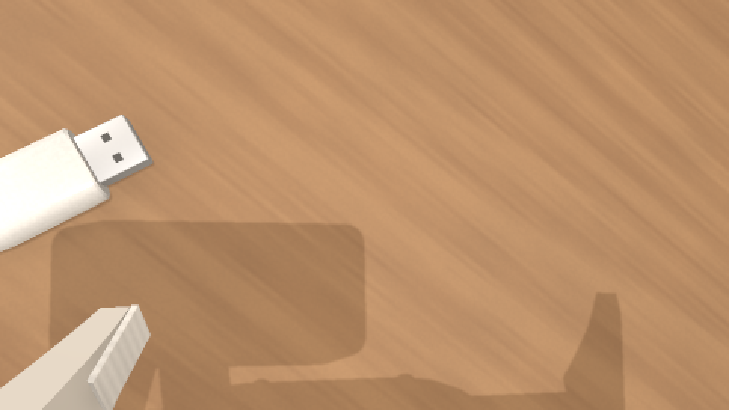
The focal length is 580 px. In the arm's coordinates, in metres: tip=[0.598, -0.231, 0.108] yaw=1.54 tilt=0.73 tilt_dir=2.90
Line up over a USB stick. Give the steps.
USB stick: at (41, 184)
Where the gripper would land if it went straight down: (424, 306)
Gap right in the image ≈ -0.086 m
Gap up in the image ≈ 0.028 m
Image right, in the arm's axes = (cos(yaw), sin(yaw)) = (cos(1.54), sin(1.54)) = (0.031, 1.000)
Image up, in the arm's axes = (-sin(yaw), cos(yaw)) = (-1.000, 0.031)
Move = gap right × image right + gap up × image up = -0.086 × (0.031, 1.000) + 0.028 × (-1.000, 0.031) = (-0.031, -0.085) m
Target = tip + move = (0.598, -0.231) + (-0.031, -0.085) = (0.567, -0.316) m
Length of the move = √((-0.031)² + (-0.085)²) = 0.090 m
Lined up already (within 0.02 m)? 0.090 ≥ 0.02, so no
